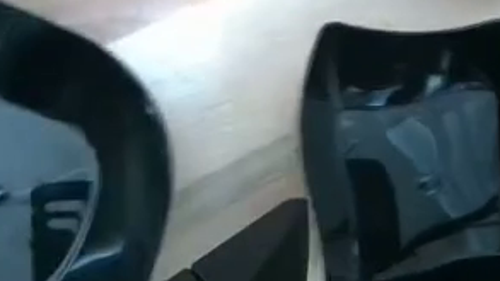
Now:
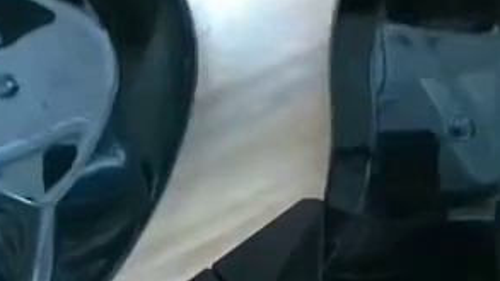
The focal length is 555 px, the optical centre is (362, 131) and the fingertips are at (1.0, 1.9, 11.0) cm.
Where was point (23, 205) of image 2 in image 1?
out of view
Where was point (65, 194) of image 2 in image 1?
out of view
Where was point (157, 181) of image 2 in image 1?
[146, 268]
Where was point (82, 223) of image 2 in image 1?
out of view
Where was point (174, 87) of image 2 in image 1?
[153, 182]
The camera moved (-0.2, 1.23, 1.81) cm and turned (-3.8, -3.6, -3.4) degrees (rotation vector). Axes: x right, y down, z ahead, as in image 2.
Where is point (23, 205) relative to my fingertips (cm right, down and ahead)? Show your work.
In image 1: out of view, so can't triangulate
Depth: about 12.3 cm
Right of the camera = (x - centre x) * depth / focal length = (23 - 362) * 12.3 / 555 = -7.5 cm
Down from the camera = (y - centre y) * depth / focal length = (205 - 131) * 12.3 / 555 = 1.6 cm
Offset = (right, down, depth) - fingertips = (-7.5, 1.6, 12.3) - (1.0, 1.9, 11.0) = (-8.5, -0.3, 1.3) cm
Is that point where the fingertips would close? no
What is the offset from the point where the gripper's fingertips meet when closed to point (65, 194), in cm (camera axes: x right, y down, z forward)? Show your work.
In image 1: out of view, so can't triangulate
Depth: about 12.5 cm
Right of the camera = (x - centre x) * depth / focal length = (65 - 362) * 12.5 / 555 = -6.7 cm
Down from the camera = (y - centre y) * depth / focal length = (194 - 131) * 12.5 / 555 = 1.4 cm
Offset = (right, down, depth) - fingertips = (-6.7, 1.4, 12.5) - (1.0, 1.9, 11.0) = (-7.7, -0.5, 1.5) cm
Is that point where the fingertips would close? no
